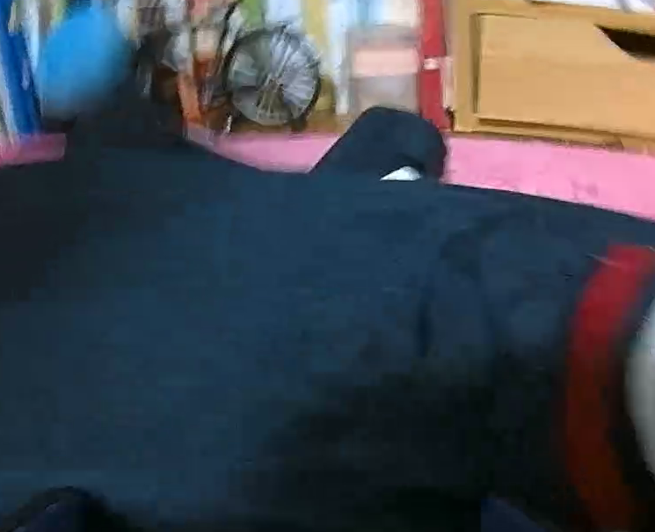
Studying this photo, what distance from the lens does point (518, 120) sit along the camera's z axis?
1.307 feet

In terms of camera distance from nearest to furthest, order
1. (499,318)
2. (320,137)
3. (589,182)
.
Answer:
(499,318) < (589,182) < (320,137)

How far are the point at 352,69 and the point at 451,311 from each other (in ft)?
0.946

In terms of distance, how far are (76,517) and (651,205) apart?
30.1cm

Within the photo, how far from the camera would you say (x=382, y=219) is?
0.203 m

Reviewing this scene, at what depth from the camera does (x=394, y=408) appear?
0.148 metres

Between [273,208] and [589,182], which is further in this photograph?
[589,182]

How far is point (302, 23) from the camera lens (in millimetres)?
443

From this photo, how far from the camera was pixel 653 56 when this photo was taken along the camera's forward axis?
14.15 inches

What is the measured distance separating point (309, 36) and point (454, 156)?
13.9 cm

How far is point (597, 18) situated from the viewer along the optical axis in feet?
1.176

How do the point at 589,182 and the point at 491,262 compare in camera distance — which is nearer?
the point at 491,262

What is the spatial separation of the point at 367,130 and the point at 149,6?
23.5 centimetres

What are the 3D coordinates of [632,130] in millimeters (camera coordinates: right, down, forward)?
(193, -90, 381)

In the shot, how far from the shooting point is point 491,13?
37.6 centimetres

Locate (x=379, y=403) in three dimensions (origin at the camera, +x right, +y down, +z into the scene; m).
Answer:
(0.012, 0.032, 0.150)

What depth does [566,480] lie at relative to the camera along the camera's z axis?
0.128 meters

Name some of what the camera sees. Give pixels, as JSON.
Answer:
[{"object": "jacket", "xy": [183, 311]}]
